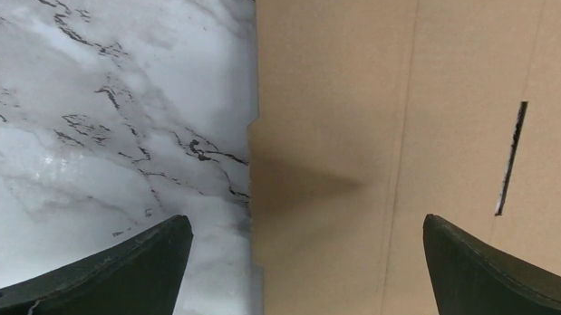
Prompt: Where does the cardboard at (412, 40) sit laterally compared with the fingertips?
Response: 4.2 cm to the right

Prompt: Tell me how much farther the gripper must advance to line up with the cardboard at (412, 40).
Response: Approx. 5.7 cm

